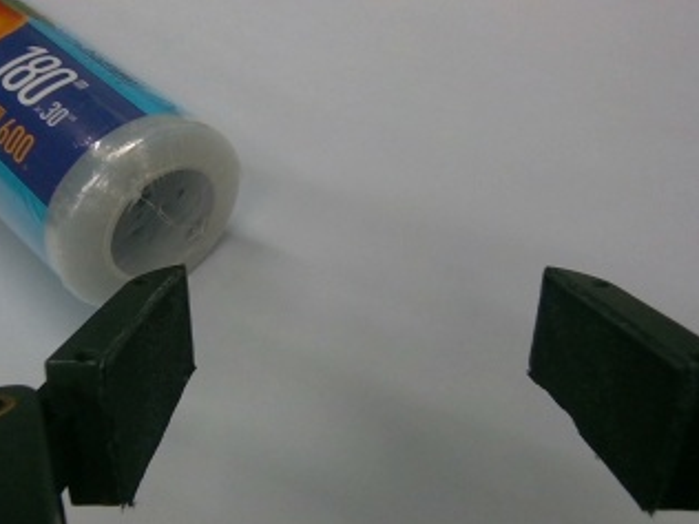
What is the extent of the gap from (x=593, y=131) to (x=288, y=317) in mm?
162

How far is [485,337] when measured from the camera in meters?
0.153

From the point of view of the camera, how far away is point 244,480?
0.395 feet

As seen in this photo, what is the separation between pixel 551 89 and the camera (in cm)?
23.2

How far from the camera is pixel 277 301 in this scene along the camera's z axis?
152 mm

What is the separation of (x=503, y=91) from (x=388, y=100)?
0.056 m

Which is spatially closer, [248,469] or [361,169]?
[248,469]

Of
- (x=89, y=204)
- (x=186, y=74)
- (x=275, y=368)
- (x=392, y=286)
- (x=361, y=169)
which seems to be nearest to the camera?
(x=89, y=204)

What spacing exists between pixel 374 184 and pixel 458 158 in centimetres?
3.9

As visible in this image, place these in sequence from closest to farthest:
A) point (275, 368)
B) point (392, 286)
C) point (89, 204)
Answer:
point (89, 204)
point (275, 368)
point (392, 286)

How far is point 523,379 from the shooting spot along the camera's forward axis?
14.7cm

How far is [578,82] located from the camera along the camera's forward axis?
0.238 metres

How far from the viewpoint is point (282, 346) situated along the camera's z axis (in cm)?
14.3

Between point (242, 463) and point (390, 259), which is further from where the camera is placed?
point (390, 259)

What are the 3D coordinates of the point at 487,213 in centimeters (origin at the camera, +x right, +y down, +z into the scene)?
(5.1, -1.8, 18.3)

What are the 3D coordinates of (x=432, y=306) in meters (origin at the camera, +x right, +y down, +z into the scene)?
(0.027, 0.014, 0.158)

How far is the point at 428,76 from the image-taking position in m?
0.228

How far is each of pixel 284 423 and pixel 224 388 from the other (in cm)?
2.0

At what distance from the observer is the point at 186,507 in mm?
115

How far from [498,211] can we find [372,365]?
0.081m

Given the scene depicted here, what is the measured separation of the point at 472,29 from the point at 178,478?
248mm

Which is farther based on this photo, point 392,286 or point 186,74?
point 186,74

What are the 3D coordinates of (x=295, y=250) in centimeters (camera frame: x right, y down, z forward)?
(-1.9, -0.4, 16.3)
